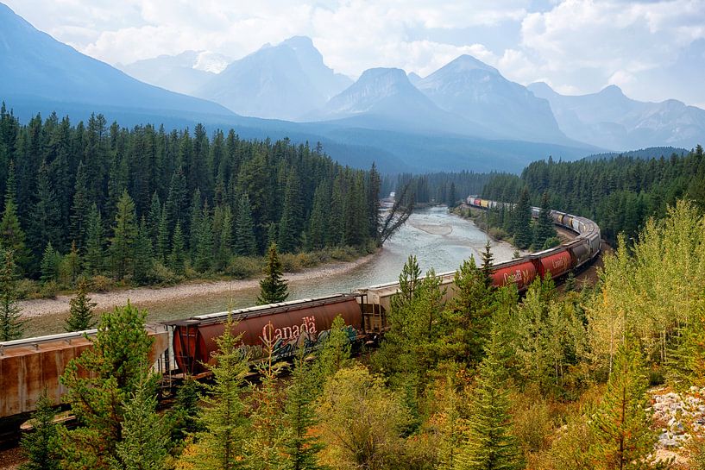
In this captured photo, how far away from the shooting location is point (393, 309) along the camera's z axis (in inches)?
1427

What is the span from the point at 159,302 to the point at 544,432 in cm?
5301

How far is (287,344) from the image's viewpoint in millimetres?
33219

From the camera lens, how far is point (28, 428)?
970 inches

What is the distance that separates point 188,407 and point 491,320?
16613 millimetres

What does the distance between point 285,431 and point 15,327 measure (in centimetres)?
2945

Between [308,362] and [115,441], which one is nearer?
[115,441]

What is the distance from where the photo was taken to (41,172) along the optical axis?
79875 mm

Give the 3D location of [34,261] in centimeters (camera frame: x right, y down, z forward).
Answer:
(-4165, 351, 7144)

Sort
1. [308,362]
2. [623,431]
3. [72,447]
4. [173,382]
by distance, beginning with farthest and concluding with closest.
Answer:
[308,362] > [173,382] > [72,447] > [623,431]

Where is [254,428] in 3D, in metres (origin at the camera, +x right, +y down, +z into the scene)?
(-3.84, 7.61, 21.45)

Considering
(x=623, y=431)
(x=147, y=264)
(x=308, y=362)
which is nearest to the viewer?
(x=623, y=431)

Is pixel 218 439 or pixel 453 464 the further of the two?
pixel 453 464

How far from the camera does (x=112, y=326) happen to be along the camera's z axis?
19906mm

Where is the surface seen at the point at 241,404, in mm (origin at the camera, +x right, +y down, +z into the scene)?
(-3282, 5013, 16062)

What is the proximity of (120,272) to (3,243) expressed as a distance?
44.6 ft

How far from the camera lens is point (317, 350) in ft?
113

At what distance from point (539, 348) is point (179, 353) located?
775 inches

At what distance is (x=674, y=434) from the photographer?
19.7m

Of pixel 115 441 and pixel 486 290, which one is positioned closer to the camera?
pixel 115 441

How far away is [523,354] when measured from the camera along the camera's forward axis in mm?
30594

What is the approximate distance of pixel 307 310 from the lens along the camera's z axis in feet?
115

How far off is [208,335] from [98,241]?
1944 inches
